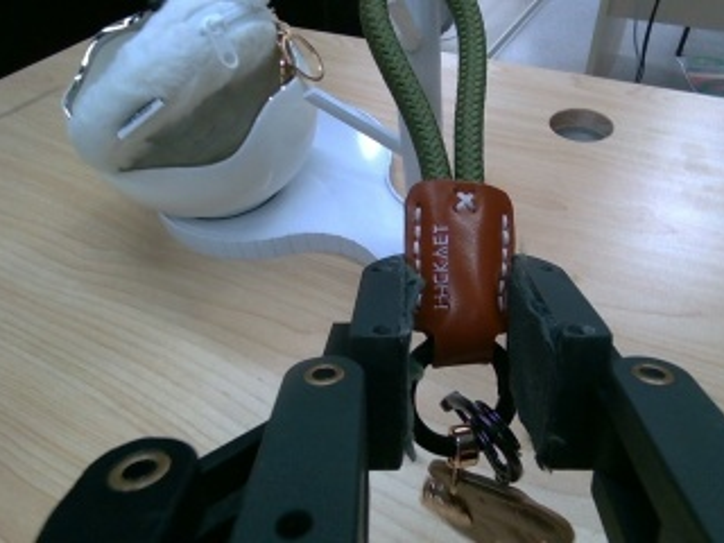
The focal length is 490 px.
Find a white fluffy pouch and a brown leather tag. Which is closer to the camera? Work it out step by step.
White fluffy pouch: at (193, 116), depth ≈ 22.8 cm
Brown leather tag: at (458, 213), depth ≈ 9.5 cm
Depths: 9.5 < 22.8
Closer: brown leather tag
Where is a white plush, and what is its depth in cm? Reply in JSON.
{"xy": [168, 64], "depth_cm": 20.9}
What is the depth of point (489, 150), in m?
0.37
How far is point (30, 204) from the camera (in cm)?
34.8
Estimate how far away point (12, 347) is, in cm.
26.3
